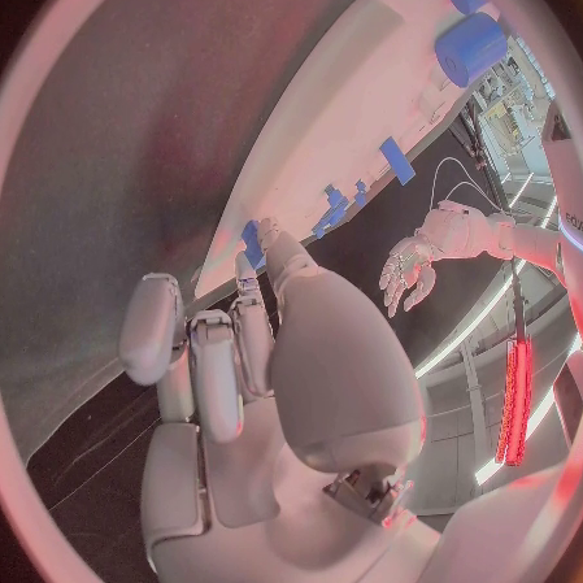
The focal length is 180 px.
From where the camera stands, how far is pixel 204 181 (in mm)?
69

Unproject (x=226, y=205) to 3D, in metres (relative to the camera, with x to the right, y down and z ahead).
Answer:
(-0.039, -0.041, 0.096)

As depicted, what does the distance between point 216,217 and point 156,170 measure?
0.175 feet

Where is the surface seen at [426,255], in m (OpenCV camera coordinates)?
(0.293, -0.064, 0.310)

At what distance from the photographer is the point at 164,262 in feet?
0.30

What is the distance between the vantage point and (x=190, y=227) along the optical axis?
8.7 cm

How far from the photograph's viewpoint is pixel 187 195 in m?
0.07

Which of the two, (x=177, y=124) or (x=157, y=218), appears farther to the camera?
(x=157, y=218)

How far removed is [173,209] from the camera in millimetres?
67

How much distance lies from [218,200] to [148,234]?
4.0cm

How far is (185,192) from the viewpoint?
0.07m

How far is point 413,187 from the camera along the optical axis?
2.148 feet

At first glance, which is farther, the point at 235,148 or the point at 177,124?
the point at 235,148

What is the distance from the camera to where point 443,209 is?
0.28 meters

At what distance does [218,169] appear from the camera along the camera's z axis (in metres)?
0.07

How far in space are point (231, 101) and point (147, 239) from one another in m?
0.06

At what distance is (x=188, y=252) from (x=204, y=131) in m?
0.07

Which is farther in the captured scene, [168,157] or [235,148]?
[235,148]

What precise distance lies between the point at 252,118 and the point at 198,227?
5.9cm

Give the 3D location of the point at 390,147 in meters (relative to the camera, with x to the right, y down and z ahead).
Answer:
(0.087, -0.103, 0.120)
